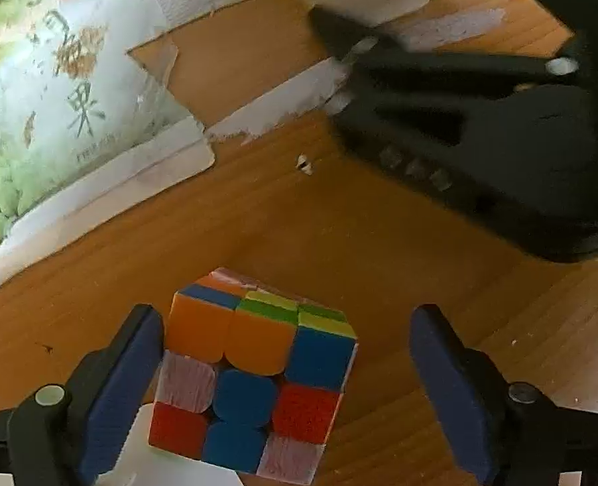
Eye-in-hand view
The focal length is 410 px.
### Which is the more distant of the point at (552, 129) and the cube @ (255, 377)?
the cube @ (255, 377)

### Estimate the distance between the camera and the point at (273, 363). A rough figure will do.
116 mm

### camera distance: the point at (537, 59) less than the point at (183, 100)? Write 1 for yes and 0 for no.
1

